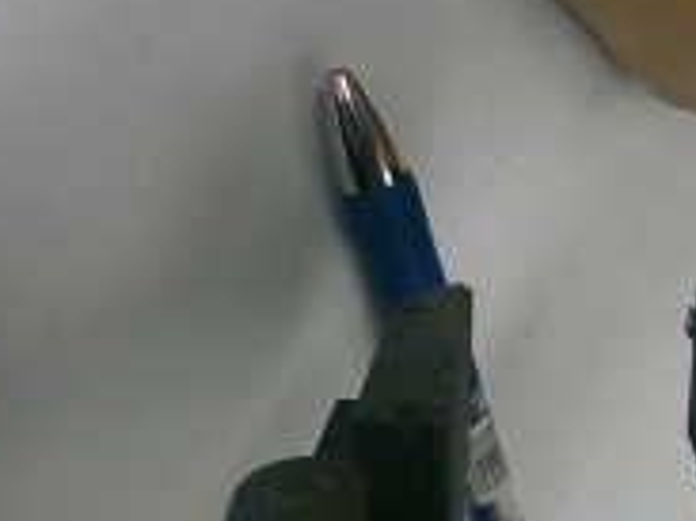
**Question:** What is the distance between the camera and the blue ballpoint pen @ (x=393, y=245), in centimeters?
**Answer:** About 11.9 centimeters.

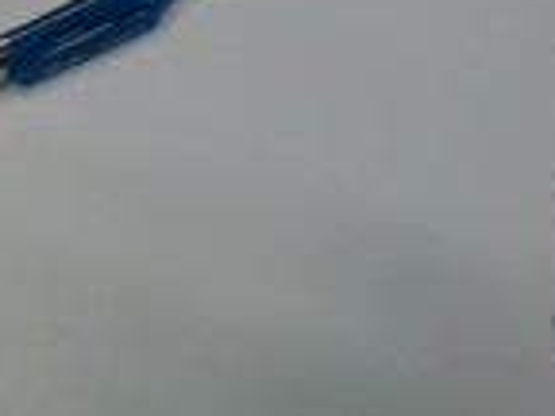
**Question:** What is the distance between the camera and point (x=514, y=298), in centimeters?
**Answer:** About 17.5 centimeters.

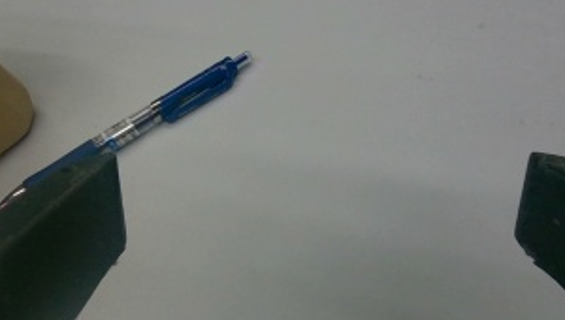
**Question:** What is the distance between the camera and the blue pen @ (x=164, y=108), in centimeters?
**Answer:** About 21.4 centimeters.

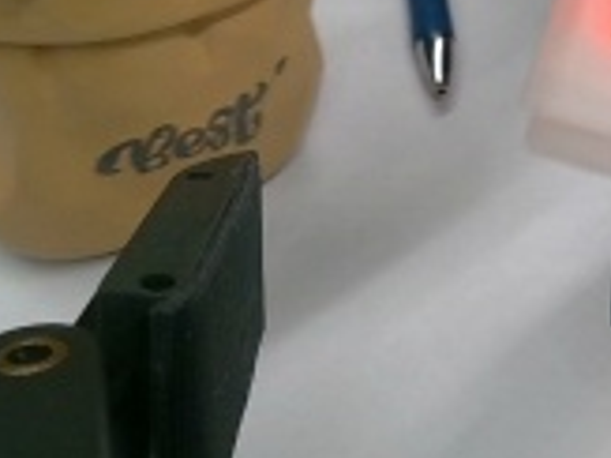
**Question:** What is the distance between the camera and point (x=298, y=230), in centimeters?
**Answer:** About 18.2 centimeters.

